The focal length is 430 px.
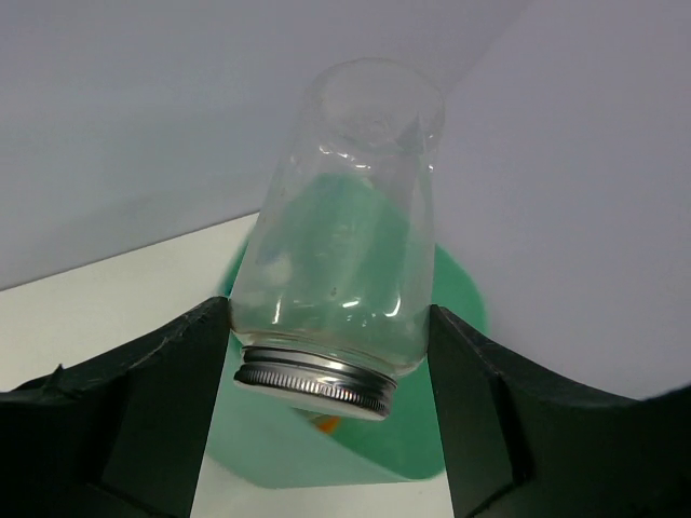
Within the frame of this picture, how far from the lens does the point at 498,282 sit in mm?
725

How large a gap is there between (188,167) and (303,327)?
1.163 feet

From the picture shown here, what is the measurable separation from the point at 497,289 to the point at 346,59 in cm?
48.1

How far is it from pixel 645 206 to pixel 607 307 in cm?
15.8

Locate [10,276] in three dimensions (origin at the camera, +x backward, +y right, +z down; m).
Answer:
(-0.411, -0.328, 0.013)

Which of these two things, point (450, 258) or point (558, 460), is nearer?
point (558, 460)

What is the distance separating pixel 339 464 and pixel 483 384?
0.706ft

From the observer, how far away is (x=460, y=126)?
2.204 feet

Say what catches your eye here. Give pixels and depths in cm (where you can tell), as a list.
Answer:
- bin (459, 313)
- bottle (346, 248): 13.9 cm

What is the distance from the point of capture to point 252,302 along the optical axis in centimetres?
13.5

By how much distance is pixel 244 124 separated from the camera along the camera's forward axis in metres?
0.412

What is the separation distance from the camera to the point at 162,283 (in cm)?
51.2

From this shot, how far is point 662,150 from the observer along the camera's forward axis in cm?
51.6

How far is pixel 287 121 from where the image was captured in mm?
453

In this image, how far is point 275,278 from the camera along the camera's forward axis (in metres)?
0.137

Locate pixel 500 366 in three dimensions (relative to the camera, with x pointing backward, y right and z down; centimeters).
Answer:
(-8.8, 3.2, 2.2)

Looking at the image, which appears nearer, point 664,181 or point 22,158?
point 22,158

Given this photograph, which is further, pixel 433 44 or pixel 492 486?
pixel 433 44
